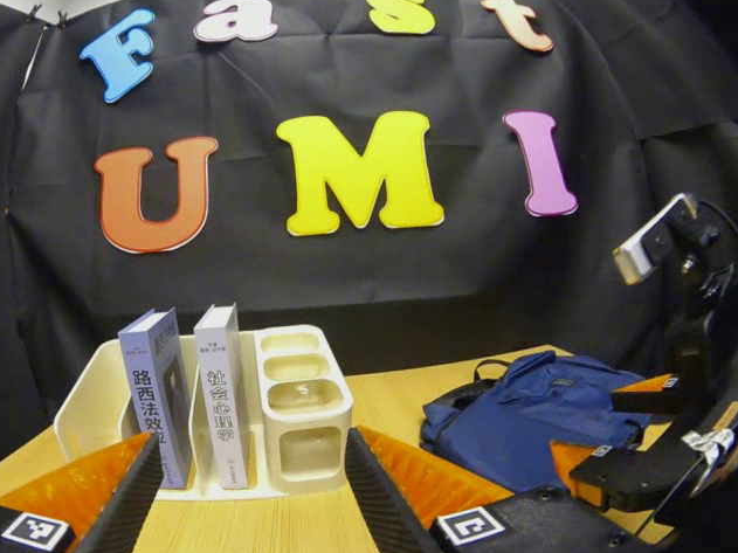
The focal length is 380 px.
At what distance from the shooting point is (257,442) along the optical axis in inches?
18.80

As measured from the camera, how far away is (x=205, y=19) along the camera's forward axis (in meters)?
0.70

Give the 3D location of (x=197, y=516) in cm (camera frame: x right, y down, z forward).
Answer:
(-16.4, 30.9, 29.9)

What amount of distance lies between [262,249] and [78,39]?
3.035 ft

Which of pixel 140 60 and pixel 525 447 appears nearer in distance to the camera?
pixel 525 447

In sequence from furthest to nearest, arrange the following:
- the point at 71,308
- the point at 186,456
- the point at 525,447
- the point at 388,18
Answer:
1. the point at 388,18
2. the point at 71,308
3. the point at 525,447
4. the point at 186,456

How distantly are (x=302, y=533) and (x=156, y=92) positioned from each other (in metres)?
1.01

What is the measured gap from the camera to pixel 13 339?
560mm

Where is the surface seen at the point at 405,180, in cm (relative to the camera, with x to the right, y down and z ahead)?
(8.8, -23.3, 78.7)

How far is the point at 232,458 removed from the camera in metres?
0.36

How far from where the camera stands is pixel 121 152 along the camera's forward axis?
66.7 centimetres

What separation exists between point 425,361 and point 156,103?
0.94m

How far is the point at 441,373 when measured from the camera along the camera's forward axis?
0.79 meters

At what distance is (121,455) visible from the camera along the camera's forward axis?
0.10 m

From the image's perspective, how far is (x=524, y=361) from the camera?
1.934 ft

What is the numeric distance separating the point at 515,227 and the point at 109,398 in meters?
0.88

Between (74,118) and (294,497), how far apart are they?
3.375ft

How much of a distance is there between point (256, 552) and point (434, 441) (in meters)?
0.31

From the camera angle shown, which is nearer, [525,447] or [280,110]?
[525,447]

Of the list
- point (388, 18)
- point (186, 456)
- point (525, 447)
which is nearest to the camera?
point (186, 456)

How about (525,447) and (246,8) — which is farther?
(246,8)

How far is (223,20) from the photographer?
708 mm

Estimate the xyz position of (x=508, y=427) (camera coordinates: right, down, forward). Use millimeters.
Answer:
(218, 235, 470)
